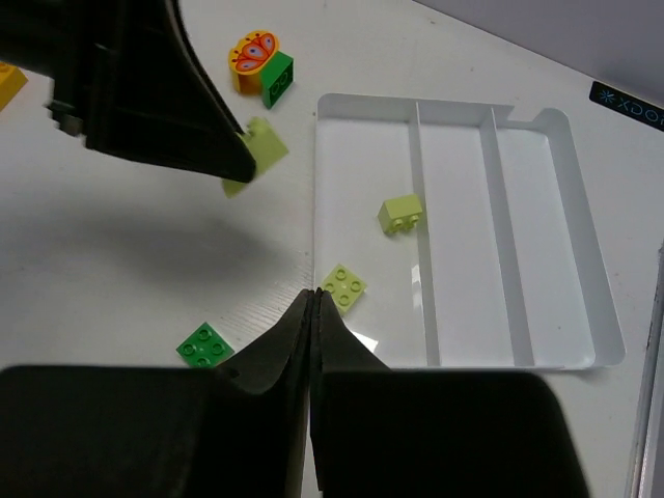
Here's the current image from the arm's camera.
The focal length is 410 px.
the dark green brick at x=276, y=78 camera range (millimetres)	408
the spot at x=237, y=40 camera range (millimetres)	457
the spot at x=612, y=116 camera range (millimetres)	471
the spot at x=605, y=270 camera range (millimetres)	361
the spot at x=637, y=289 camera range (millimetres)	398
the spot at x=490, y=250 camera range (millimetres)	395
